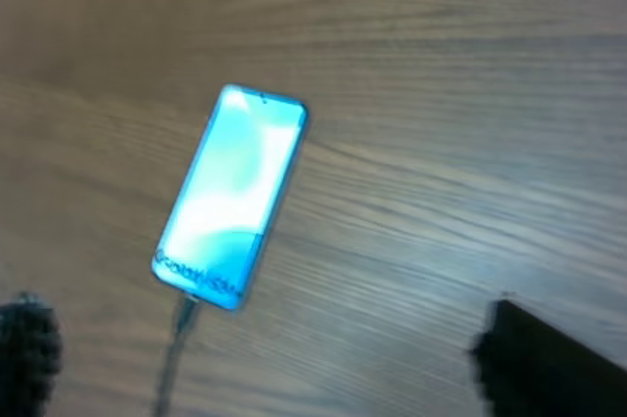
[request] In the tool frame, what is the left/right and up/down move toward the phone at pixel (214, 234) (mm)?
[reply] 46 millimeters to the left and 137 millimeters down
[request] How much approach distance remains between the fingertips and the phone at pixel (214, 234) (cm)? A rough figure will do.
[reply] 22 centimeters
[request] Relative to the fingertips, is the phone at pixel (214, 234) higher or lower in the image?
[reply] higher
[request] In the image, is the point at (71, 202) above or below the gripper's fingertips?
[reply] above
